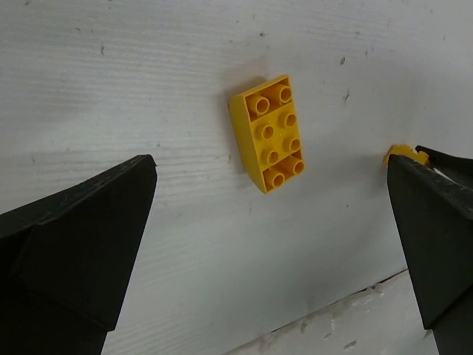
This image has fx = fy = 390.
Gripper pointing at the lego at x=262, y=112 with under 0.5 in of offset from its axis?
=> nope
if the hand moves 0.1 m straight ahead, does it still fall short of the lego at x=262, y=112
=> nope
